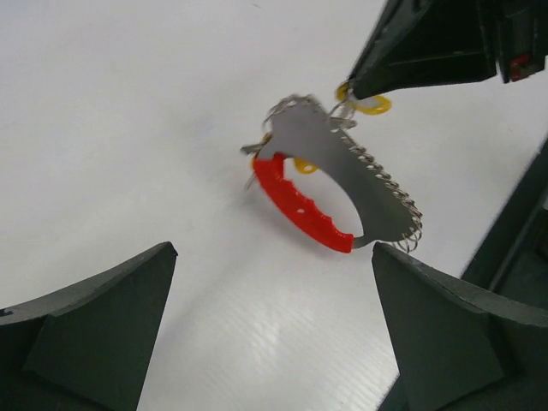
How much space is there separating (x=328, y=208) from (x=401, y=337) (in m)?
0.233

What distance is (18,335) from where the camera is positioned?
0.061 m

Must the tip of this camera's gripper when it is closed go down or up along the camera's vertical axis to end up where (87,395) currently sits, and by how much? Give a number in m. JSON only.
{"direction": "down", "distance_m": 0.029}

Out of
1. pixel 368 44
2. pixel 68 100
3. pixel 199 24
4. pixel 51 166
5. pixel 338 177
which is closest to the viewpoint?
pixel 368 44

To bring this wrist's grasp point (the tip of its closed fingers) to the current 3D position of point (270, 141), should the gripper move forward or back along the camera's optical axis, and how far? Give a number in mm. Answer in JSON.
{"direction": "forward", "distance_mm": 111}

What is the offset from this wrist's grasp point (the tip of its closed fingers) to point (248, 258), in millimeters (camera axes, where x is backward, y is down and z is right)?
(-164, 27, -24)

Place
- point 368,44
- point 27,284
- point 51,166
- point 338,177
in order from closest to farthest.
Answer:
point 368,44 → point 338,177 → point 27,284 → point 51,166

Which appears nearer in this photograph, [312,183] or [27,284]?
[27,284]

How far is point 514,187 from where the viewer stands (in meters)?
0.392

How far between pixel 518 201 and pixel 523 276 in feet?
0.311

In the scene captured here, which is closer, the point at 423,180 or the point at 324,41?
the point at 423,180

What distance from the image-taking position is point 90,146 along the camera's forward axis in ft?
1.133

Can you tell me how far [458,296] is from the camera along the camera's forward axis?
3.41 inches

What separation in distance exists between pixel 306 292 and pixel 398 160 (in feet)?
0.627

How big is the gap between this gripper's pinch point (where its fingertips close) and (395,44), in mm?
124

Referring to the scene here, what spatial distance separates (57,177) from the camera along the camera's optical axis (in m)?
0.326

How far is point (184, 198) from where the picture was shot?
1.091ft

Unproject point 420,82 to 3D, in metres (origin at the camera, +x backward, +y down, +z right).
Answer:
(-0.196, -0.076, 0.085)

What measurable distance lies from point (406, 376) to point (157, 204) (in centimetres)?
27.4

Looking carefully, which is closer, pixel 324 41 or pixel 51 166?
pixel 51 166

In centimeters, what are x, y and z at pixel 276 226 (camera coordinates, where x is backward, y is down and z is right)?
(-33.1, 1.5, 0.1)

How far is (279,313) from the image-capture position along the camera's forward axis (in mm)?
296

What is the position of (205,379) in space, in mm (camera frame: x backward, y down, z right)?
(-269, 136, -56)

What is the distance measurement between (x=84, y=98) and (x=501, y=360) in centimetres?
42.9

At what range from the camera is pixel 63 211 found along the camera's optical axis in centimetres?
31.3

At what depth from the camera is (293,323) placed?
0.966ft

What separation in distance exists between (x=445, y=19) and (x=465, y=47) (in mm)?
22
